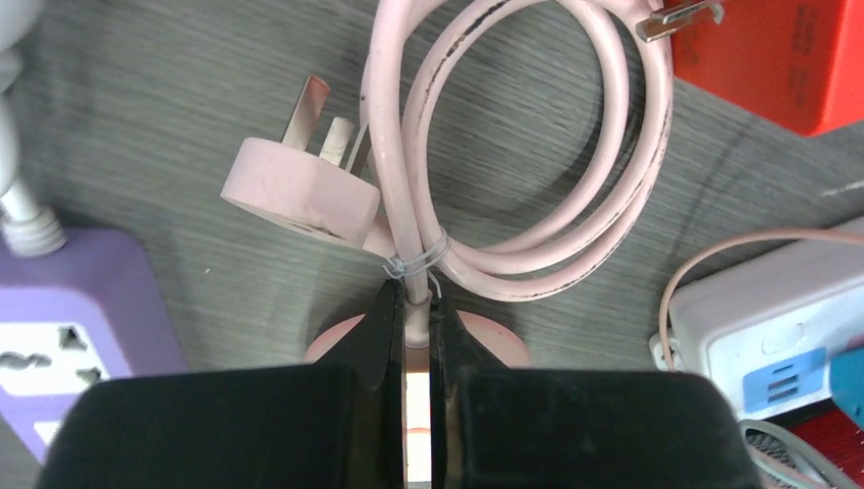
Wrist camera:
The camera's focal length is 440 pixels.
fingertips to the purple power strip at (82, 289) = 10.3 centimetres.
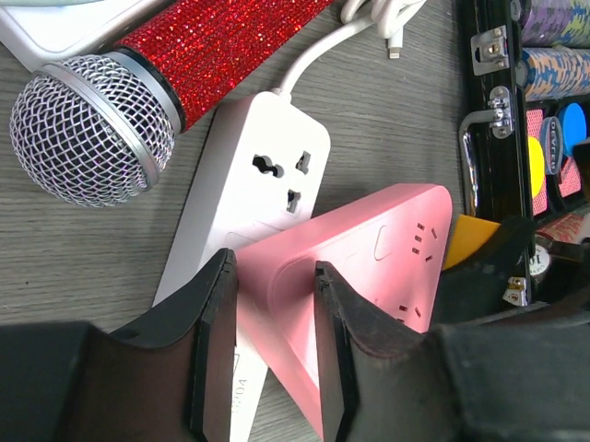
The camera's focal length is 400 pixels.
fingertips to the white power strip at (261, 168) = 5.0 centimetres.
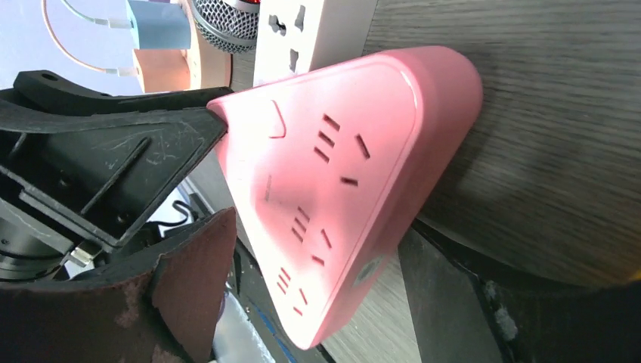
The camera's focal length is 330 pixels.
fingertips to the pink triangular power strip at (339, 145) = 5.7 centimetres.
